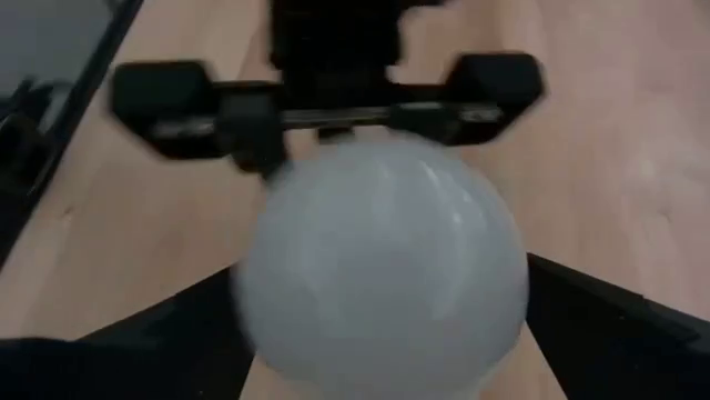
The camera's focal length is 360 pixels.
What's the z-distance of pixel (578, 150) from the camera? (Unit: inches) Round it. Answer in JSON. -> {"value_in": 13}
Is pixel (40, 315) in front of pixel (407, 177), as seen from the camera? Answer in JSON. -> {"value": false}
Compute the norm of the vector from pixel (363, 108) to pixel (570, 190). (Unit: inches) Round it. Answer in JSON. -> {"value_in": 9}
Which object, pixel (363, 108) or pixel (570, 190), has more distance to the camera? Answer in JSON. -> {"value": "pixel (570, 190)"}
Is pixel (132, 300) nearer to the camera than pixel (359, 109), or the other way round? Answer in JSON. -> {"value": "pixel (359, 109)"}
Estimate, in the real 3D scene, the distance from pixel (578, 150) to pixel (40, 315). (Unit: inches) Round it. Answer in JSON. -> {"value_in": 17}
